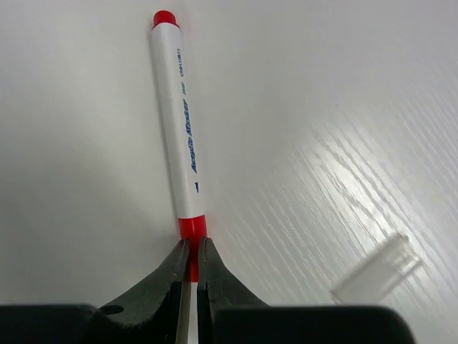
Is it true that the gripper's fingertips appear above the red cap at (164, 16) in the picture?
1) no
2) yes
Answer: 1
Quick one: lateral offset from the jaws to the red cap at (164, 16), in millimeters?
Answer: left by 13 mm
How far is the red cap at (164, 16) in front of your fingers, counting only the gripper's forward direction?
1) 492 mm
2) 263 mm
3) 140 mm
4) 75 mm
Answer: 4
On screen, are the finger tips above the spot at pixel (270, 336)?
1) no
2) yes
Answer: 2
